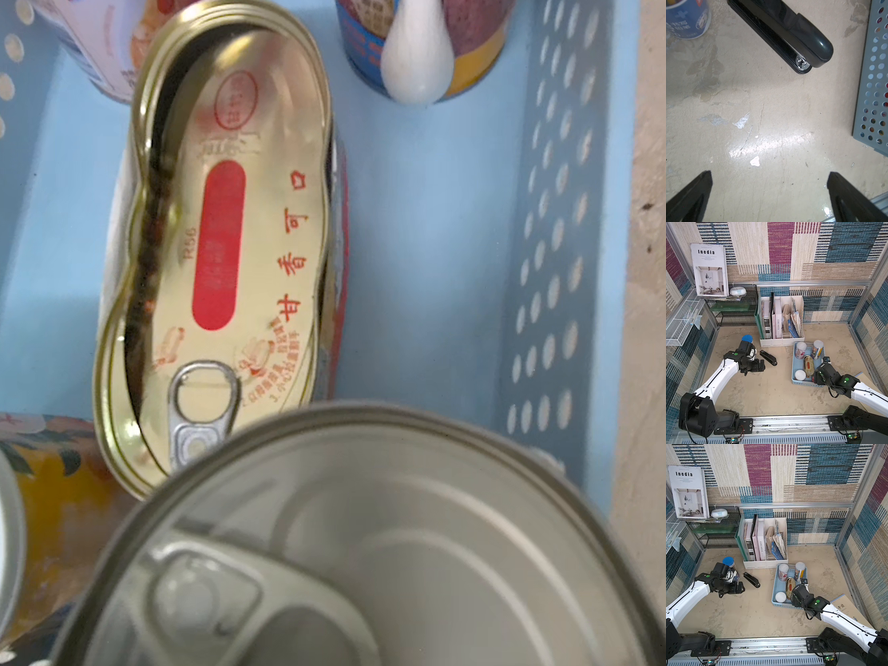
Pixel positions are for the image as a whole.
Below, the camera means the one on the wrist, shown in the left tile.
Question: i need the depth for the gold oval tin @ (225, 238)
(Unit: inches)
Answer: About 6.7 in from the camera.

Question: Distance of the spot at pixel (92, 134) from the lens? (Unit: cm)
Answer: About 22.9 cm.

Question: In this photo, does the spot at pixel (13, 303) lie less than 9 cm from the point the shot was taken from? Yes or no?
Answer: no

